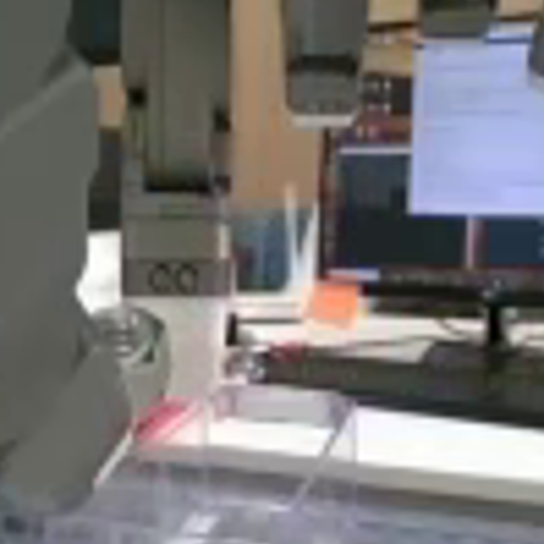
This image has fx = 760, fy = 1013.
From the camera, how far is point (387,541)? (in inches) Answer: 17.6 in
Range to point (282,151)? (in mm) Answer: 2814 mm
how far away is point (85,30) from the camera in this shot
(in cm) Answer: 132.9 cm
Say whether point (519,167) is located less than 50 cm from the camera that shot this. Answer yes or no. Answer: no
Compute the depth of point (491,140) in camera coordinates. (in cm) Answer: 108.9 cm
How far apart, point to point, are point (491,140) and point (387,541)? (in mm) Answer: 738 mm
